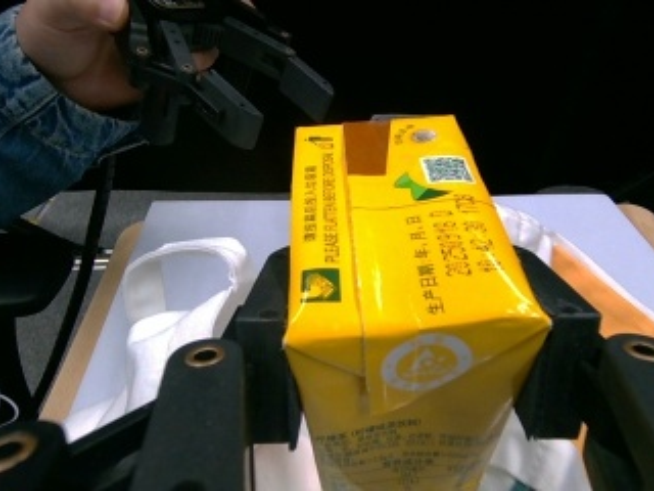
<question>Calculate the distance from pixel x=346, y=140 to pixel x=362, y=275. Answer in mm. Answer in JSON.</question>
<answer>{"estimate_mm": 41}</answer>
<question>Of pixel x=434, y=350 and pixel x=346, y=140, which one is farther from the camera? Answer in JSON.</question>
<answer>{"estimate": "pixel x=346, y=140"}</answer>
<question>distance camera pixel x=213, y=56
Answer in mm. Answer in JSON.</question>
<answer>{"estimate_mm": 303}</answer>
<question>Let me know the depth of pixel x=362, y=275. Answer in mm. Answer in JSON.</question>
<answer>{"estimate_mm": 65}</answer>
